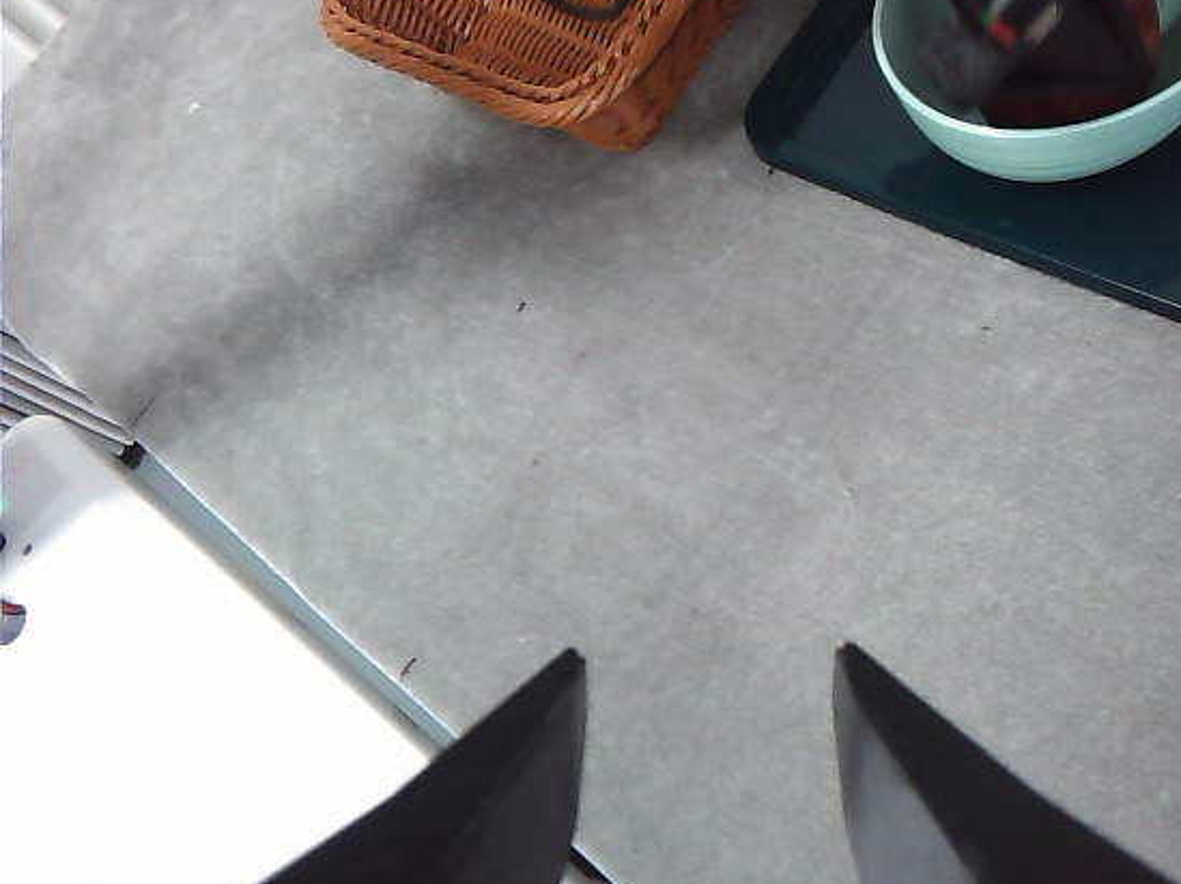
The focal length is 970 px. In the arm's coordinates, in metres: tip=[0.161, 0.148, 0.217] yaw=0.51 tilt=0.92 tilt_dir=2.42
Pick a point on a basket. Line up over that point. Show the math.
Basket: at (517, 31)
Spot straight below the gripper: (964, 836)
Error right in the picture: about -0.172 m
Error up in the picture: about 0.374 m
Picture right, in the arm's axes = (cos(yaw), sin(yaw)) = (cos(0.51), sin(0.51)) = (0.873, 0.488)
Picture up, in the arm's axes = (-sin(yaw), cos(yaw)) = (-0.488, 0.873)
Move = error right * picture right + error up * picture up = -0.172 * (0.873, 0.488) + 0.374 * (-0.488, 0.873) = (-0.333, 0.243) m
New position = tip + move = (0.161, 0.148) + (-0.333, 0.243) = (-0.172, 0.391) m
Distance to move = sqrt((-0.333)^2 + 0.243^2) = 0.412 m
Lined up to begin with (within 0.02 m)? 0.412 >= 0.02, so no
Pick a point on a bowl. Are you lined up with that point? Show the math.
Bowl: at (1065, 138)
Spot straight below the gripper: (964, 836)
Error right in the picture: about 0.061 m
Error up in the picture: about 0.191 m
Picture right, in the arm's axes = (cos(yaw), sin(yaw)) = (cos(0.51), sin(0.51)) = (0.873, 0.488)
Picture up, in the arm's axes = (-sin(yaw), cos(yaw)) = (-0.488, 0.873)
Move = error right * picture right + error up * picture up = 0.061 * (0.873, 0.488) + 0.191 * (-0.488, 0.873) = (-0.040, 0.197) m
New position = tip + move = (0.161, 0.148) + (-0.040, 0.197) = (0.121, 0.345) m
Distance to move = sqrt((-0.040)^2 + 0.197^2) = 0.201 m
Lined up (within 0.02 m)? 0.201 >= 0.02, so no
